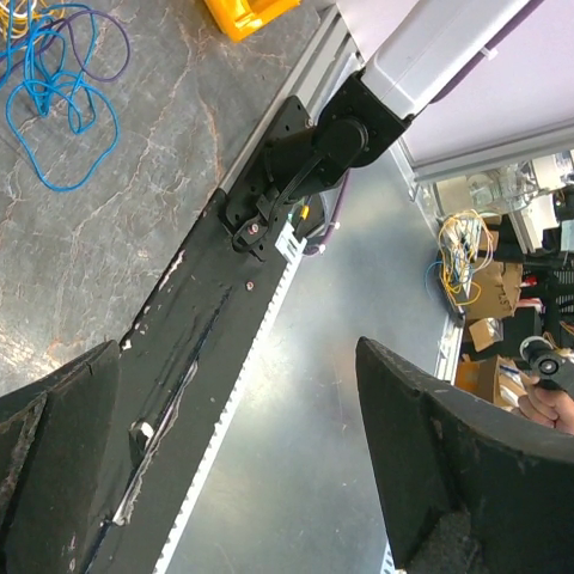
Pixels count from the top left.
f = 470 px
How far should the end effector advance along its axis to be level with the yellow bin near (237,20)? Answer: 37.0 centimetres.
